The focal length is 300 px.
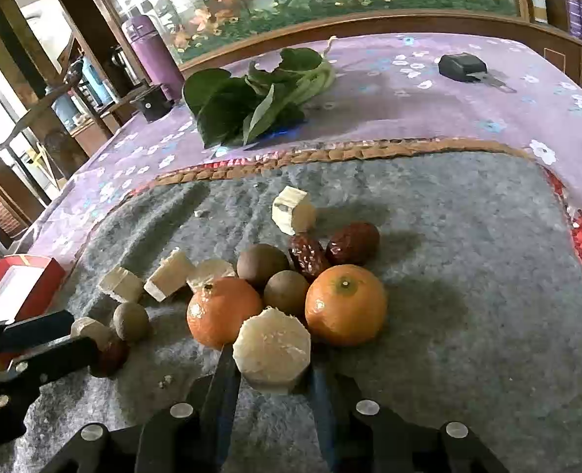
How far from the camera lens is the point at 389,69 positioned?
13.53 inches

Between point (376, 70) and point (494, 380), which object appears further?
point (376, 70)

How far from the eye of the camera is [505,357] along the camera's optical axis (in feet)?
0.306

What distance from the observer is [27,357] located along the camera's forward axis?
9.9 centimetres

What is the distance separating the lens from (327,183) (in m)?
0.195

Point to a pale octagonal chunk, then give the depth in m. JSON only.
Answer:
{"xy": [272, 351], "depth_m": 0.097}

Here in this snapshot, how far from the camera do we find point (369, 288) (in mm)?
111

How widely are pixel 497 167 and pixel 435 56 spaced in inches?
12.26

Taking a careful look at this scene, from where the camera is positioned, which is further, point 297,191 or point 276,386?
point 297,191

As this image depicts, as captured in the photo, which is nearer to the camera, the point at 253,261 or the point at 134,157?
the point at 253,261

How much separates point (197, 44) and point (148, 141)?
1.089 metres

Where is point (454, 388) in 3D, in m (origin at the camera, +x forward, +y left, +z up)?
(0.093, -0.065, -0.056)

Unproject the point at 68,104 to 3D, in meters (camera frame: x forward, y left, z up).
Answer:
(1.368, 1.342, 0.884)

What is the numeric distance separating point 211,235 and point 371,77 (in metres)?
0.290

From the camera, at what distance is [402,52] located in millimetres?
387

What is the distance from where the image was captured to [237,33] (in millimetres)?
1121

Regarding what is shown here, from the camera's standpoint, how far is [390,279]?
0.450 feet

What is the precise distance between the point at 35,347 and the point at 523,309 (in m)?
0.294
